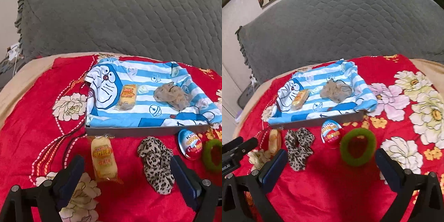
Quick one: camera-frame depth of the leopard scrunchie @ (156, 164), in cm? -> 19.4
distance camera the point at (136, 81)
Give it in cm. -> 39.9
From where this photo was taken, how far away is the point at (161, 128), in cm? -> 24.7
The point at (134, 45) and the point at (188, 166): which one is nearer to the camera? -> point at (188, 166)
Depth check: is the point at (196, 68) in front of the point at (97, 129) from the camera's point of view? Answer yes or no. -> No.
